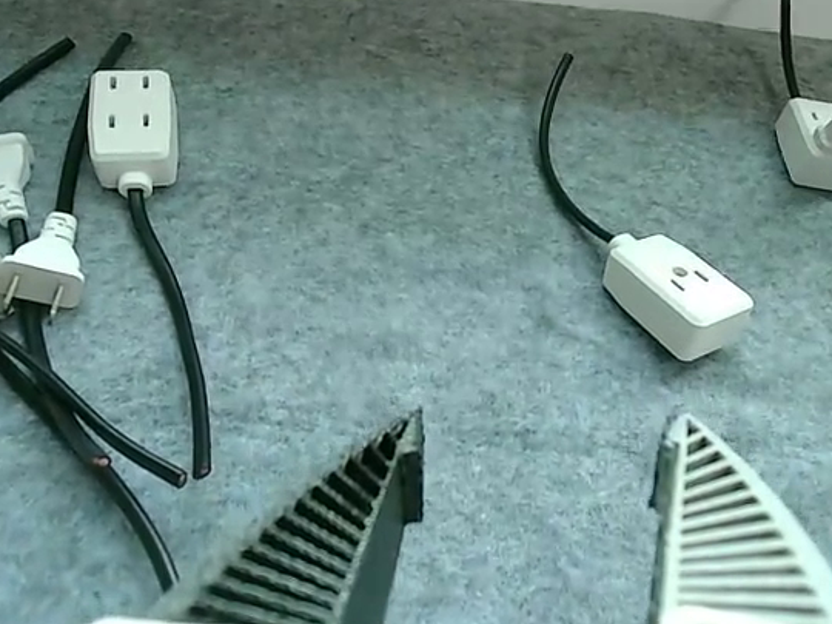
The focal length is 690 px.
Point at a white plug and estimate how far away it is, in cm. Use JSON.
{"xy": [663, 285], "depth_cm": 24.5}
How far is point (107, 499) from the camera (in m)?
0.19
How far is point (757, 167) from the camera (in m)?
0.34
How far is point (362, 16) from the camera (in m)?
0.38
